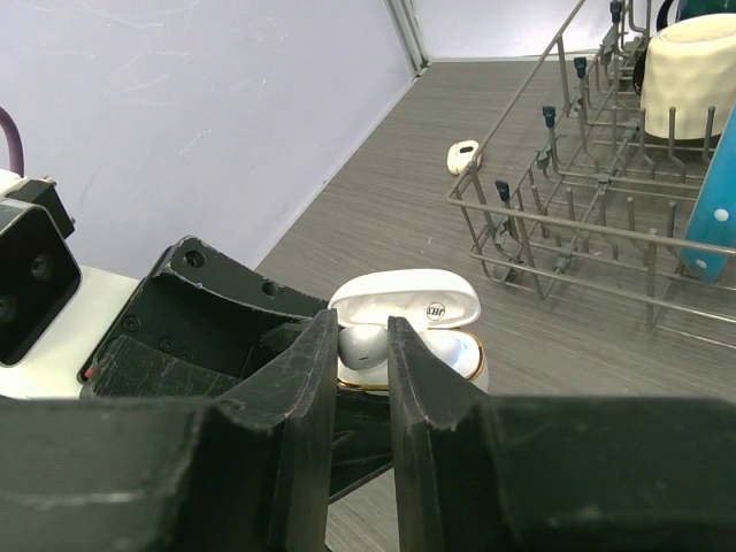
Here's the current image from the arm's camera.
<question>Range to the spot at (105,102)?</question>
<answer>I'd say 54.1 cm.</answer>
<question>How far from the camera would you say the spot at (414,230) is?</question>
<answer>It's 58.7 cm away.</answer>
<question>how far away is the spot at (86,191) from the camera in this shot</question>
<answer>About 55.6 cm from the camera.</answer>
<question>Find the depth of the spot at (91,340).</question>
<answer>The spot at (91,340) sits about 15.9 cm away.</answer>
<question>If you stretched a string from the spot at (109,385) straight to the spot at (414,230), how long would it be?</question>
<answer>My estimate is 47.9 cm.</answer>
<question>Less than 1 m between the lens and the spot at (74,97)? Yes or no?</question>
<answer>Yes.</answer>
